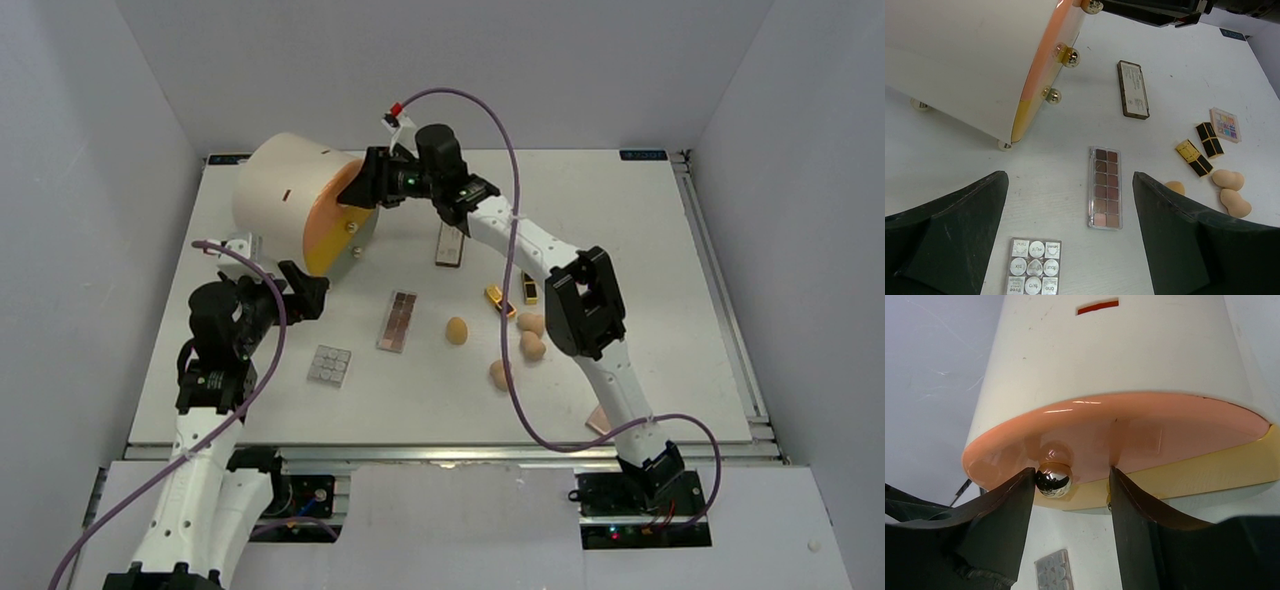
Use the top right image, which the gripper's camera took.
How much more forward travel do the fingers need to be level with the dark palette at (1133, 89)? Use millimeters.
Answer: 315
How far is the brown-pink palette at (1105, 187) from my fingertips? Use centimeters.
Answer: 24.1
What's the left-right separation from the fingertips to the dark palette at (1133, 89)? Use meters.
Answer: 0.113 to the right
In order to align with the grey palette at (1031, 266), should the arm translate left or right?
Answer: left
